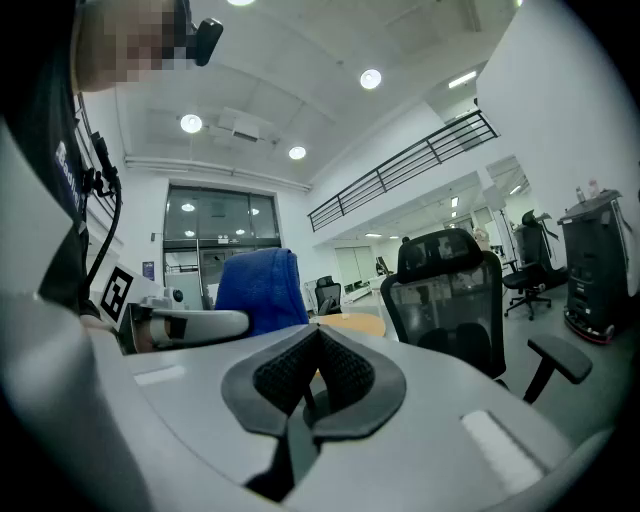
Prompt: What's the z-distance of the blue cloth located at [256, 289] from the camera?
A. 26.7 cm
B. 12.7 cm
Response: B

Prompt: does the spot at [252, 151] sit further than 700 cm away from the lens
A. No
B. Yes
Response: A

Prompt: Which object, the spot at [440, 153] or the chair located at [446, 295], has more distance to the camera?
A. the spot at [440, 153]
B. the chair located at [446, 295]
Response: A

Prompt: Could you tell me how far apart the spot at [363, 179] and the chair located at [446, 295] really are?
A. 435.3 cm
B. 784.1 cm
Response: A

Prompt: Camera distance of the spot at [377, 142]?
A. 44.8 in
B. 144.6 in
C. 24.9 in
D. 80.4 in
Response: B

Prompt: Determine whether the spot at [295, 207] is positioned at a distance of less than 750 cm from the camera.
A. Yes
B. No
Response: A

